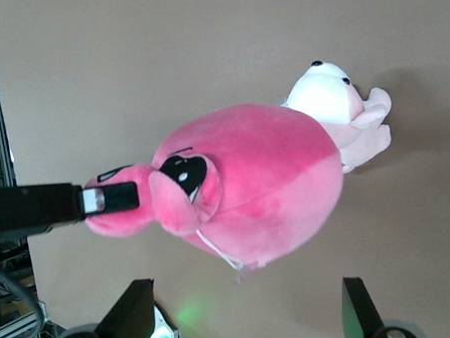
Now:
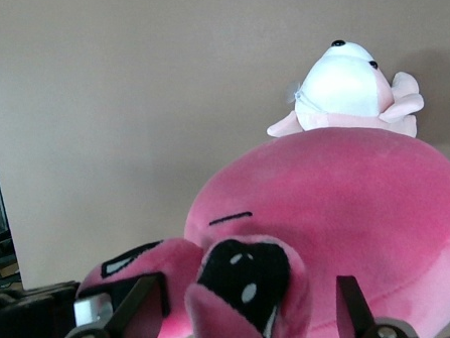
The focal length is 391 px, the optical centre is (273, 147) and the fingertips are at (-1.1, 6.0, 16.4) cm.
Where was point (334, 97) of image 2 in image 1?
[312, 107]
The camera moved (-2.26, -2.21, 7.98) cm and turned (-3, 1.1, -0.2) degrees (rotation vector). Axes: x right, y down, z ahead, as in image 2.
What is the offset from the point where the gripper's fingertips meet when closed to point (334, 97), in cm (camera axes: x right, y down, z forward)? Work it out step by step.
In image 1: (312, 107)
Lens distortion: small
Corrected for the turn = (312, 107) rotated by (3, -1.1, 0.2) degrees = (305, 86)
Disparity in x = 305 − 334 = -29 px
Pixels from centre = 305 − 273 = 32 px
Depth = (focal length × move right − pixels from centre × move ahead) ÷ disparity = (391 × (-2.26) − 32 × 7.98) ÷ (-29) = (-883.66 − 255.36) ÷ (-29) = -1139.02 ÷ (-29) = 39.3 cm
Right of the camera = (x − centre x) × depth ÷ focal length = (334 − 273) × 39.3 ÷ 391 = 6.1 cm
Down from the camera = (y − centre y) × depth ÷ focal length = (97 − 147) × 39.3 ÷ 391 = -5.0 cm
Offset = (right, down, depth) − fingertips = (6.1, -5.0, 39.3) − (-1.1, 6.0, 16.4) = (7.2, -11.0, 22.9) cm
Would the fingertips close on that exact spot? no
